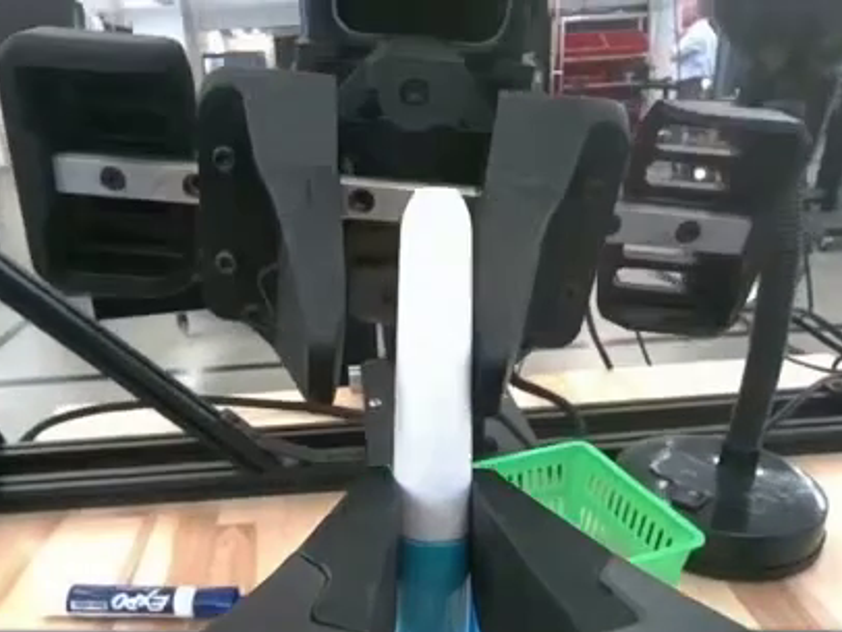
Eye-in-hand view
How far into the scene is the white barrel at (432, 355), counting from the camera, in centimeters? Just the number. 9.0
